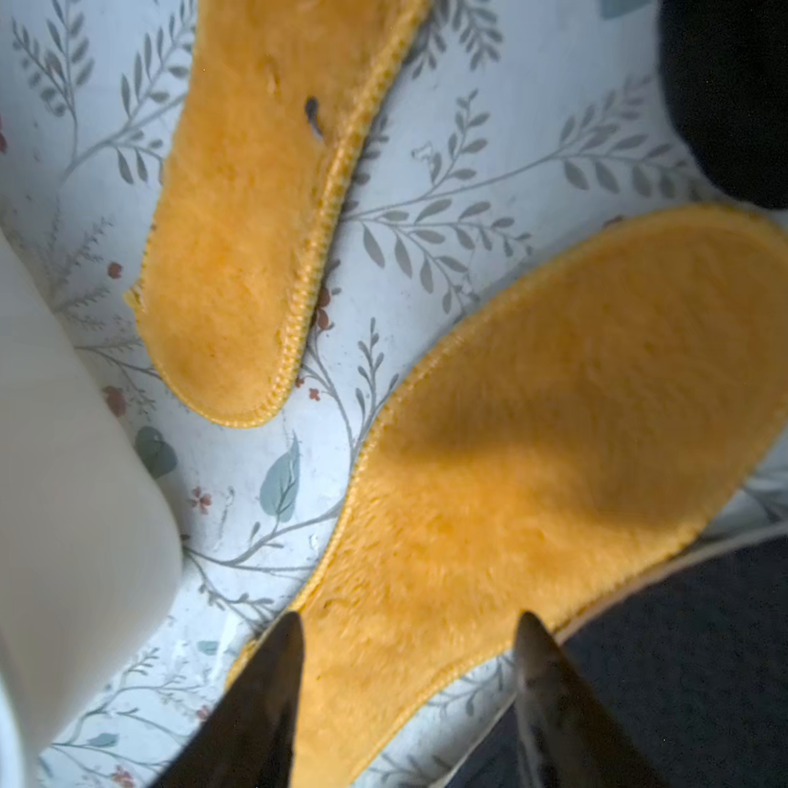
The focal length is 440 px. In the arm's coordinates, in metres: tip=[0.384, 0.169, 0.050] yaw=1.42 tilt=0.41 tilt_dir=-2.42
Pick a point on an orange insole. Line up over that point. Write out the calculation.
Orange insole: at (552, 410)
Where the gripper would land: (453, 553)
Offset right in the image ≈ 0.024 m
Offset up in the image ≈ 0.041 m
Image right, in the arm's axes = (cos(yaw), sin(yaw)) = (cos(1.42), sin(1.42)) = (0.150, 0.989)
Image up, in the arm's axes = (-sin(yaw), cos(yaw)) = (-0.989, 0.150)
Move = offset right * image right + offset up * image up = 0.024 * (0.150, 0.989) + 0.041 * (-0.989, 0.150) = (-0.037, 0.030) m
New position = tip + move = (0.384, 0.169) + (-0.037, 0.030) = (0.347, 0.199) m
Distance to move = sqrt((-0.037)^2 + 0.030^2) = 0.048 m
Lined up already (within 0.02 m)? 0.048 >= 0.02, so no
